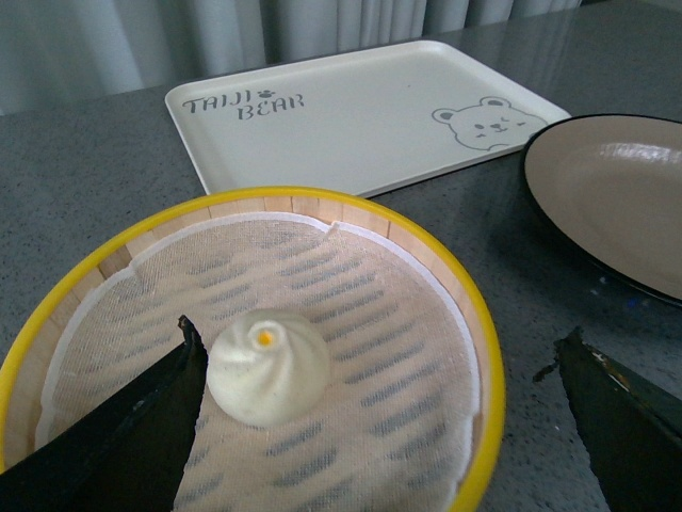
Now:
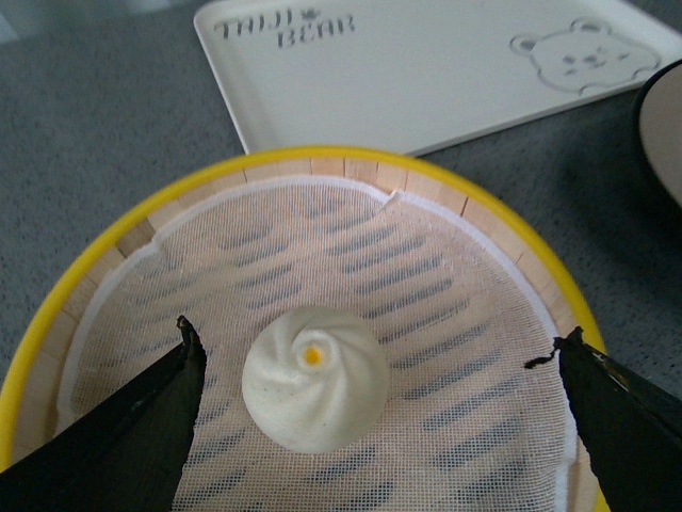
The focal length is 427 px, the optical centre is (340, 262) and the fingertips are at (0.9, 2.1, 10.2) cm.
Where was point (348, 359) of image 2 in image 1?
[294, 341]
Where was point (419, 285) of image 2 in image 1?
[356, 295]
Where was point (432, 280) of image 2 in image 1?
[367, 291]
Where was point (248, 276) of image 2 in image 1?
[212, 295]
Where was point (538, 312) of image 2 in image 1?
[450, 306]
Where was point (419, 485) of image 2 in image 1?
[358, 449]
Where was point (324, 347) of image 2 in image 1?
[274, 332]
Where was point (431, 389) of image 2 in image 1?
[367, 374]
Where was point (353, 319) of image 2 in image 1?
[299, 316]
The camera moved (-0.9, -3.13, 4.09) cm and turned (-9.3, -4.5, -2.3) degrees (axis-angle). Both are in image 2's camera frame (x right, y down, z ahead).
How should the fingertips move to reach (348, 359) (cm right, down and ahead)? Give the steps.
Same point in image 1: (294, 341)
Lens distortion: small
With the camera's turn undone = (294, 341) rotated by (9.3, 4.5, 2.3) degrees = (327, 269)
Disparity in y = 269 - 359 = -90 px
Pixels from centre = 269 - 262 = 7 px
Depth = (focal length * move down - pixels from centre * move ahead) / disparity = (427 * (-3.13) - 7 * 4.09) / (-90) = (-1336.51 - 28.63) / (-90) = -1365.14 / (-90) = 15.2 cm
Right of the camera = (x - centre x) * depth / focal length = (348 - 340) * 15.2 / 427 = 0.3 cm
Down from the camera = (y - centre y) * depth / focal length = (359 - 262) * 15.2 / 427 = 3.5 cm
From the fingertips = (right, down, depth) - fingertips = (0.3, 3.5, 15.2) - (0.9, 2.1, 10.2) = (-0.6, 1.4, 5.0) cm
Between the fingers? no
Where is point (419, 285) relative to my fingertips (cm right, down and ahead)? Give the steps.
Same point in image 1: (356, 295)
Lens distortion: small
With the camera's turn undone = (356, 295) rotated by (9.3, 4.5, 2.3) degrees = (390, 227)
Disparity in y = 227 - 285 = -58 px
Pixels from centre = 227 - 262 = -35 px
Depth = (focal length * move down - pixels from centre * move ahead) / disparity = (427 * (-3.13) - (-35) * 4.09) / (-58) = (-1336.51 - (-143.15)) / (-58) = -1193.36 / (-58) = 20.6 cm
Right of the camera = (x - centre x) * depth / focal length = (419 - 340) * 20.6 / 427 = 3.8 cm
Down from the camera = (y - centre y) * depth / focal length = (285 - 262) * 20.6 / 427 = 1.1 cm
From the fingertips = (right, down, depth) - fingertips = (3.8, 1.1, 20.6) - (0.9, 2.1, 10.2) = (2.9, -1.0, 10.4) cm
Between the fingers? no
